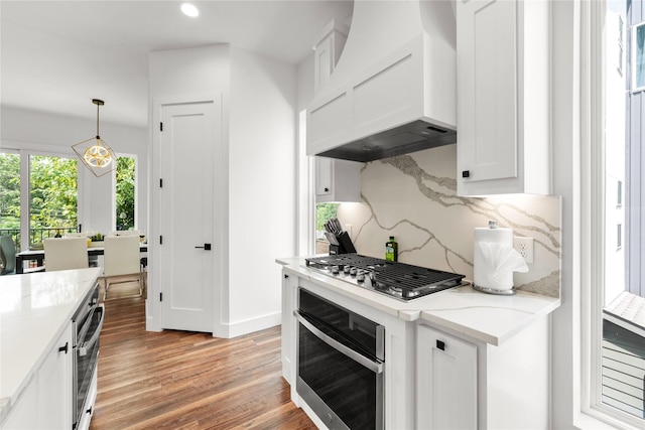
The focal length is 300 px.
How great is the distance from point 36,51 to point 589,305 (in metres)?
5.00

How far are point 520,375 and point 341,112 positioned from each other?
5.07 ft

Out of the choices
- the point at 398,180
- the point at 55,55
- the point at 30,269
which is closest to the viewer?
the point at 398,180

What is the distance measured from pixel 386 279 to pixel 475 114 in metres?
0.85

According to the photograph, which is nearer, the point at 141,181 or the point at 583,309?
the point at 583,309

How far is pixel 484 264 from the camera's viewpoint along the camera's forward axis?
137 cm

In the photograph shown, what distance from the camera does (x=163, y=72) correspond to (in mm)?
3074

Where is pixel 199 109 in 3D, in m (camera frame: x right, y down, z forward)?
(-1.26, -1.08, 3.02)

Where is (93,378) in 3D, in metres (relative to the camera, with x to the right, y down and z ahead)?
(-1.36, 0.97, 1.76)

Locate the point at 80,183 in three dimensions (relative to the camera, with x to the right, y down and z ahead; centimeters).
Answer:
(-429, -55, 525)

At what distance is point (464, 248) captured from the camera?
1667 millimetres

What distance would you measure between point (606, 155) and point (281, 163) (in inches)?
105

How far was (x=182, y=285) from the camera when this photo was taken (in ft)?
10.1

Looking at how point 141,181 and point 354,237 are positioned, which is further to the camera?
point 141,181

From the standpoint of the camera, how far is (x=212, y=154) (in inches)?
119

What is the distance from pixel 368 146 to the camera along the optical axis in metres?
1.91

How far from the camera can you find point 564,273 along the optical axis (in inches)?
51.4

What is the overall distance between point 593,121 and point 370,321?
4.38ft

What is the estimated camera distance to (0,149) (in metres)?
4.66

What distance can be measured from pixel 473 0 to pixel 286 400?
2434 mm

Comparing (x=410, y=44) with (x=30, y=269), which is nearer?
(x=410, y=44)

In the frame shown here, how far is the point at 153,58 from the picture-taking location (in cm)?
308

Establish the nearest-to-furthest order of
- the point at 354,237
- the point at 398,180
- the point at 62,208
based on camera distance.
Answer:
the point at 398,180 < the point at 354,237 < the point at 62,208
